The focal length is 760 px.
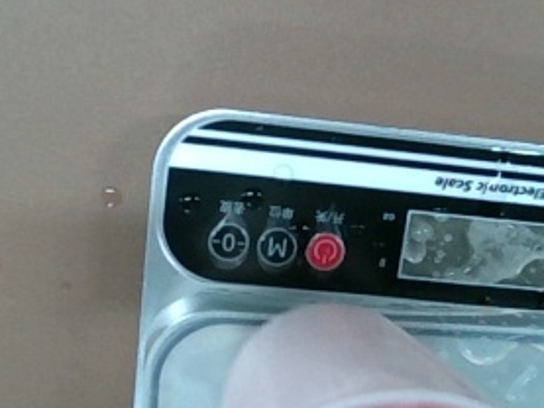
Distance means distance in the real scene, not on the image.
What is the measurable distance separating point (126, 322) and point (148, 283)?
0.094 feet

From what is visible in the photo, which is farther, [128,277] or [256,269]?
[128,277]

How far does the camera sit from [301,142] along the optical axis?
218 millimetres

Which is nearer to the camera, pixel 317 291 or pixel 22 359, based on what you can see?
pixel 317 291

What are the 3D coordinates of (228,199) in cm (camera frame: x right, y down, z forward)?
(-1.3, -0.1, 21.8)

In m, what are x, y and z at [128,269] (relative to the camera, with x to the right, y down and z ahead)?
(-0.047, 0.022, 0.247)

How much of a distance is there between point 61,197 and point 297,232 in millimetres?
76

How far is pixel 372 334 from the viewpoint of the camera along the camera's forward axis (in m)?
0.203

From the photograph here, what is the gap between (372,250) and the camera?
226 millimetres

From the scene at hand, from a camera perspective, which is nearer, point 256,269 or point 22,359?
point 256,269

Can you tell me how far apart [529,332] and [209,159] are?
0.356 ft

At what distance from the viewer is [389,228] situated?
226mm

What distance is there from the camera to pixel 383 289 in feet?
0.755

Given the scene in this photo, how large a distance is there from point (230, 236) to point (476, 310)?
8.0cm

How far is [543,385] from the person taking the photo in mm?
230

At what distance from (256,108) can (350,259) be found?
0.184ft

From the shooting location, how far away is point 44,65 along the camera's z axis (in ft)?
0.754

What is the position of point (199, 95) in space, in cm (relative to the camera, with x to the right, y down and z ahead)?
(-2.3, -3.3, 23.7)

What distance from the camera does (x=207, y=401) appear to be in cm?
22.3

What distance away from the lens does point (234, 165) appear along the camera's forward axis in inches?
8.53

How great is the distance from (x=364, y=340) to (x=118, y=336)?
0.094 meters
